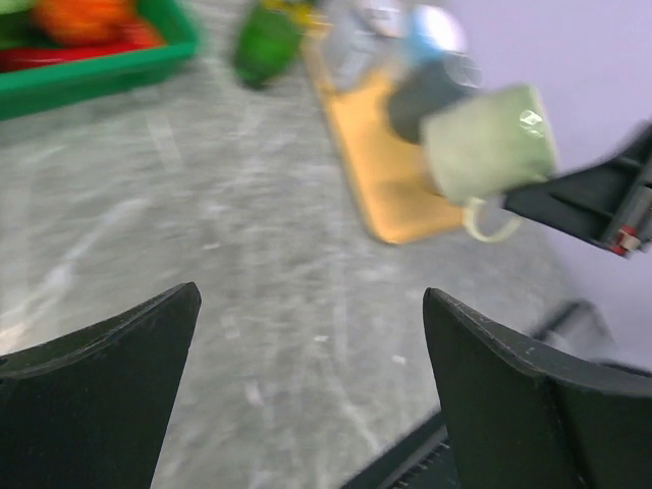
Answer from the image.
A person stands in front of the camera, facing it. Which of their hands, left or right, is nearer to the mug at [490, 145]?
left
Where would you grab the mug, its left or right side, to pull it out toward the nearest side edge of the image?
right
